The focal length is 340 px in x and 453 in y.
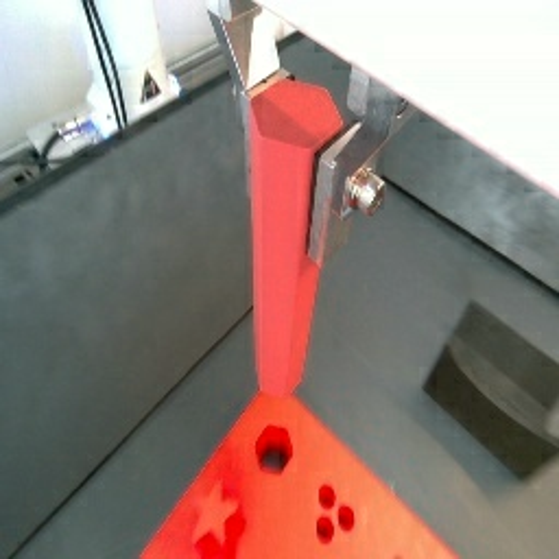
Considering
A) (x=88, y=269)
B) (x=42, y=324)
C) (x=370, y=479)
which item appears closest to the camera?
(x=370, y=479)

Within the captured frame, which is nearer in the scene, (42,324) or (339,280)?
(42,324)

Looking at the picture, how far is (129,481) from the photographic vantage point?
357 millimetres

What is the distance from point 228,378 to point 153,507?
0.422 ft

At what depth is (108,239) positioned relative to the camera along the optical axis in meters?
0.367

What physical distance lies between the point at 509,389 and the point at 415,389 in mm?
108

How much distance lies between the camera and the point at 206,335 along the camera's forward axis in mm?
425

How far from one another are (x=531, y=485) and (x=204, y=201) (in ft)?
1.416

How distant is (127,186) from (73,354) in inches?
5.74

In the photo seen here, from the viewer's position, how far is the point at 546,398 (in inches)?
15.20

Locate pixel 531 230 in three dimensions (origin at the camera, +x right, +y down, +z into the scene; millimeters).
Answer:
(370, -55, 484)

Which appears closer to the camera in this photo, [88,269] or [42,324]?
[42,324]

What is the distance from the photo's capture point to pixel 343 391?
0.407 metres

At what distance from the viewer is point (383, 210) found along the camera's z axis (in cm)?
56.6

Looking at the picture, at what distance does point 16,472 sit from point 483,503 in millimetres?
460

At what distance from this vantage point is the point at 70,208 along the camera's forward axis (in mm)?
349

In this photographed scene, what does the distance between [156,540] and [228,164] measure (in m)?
0.321

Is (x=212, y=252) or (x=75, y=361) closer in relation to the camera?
(x=75, y=361)

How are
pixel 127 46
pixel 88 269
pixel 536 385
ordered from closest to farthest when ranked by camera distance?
pixel 88 269, pixel 536 385, pixel 127 46

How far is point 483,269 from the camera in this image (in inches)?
19.74

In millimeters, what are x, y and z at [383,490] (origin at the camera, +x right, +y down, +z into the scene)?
(99, 140, 305)

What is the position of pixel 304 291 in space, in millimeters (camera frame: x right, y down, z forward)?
(16, 4, 171)

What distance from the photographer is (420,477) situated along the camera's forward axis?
359 millimetres
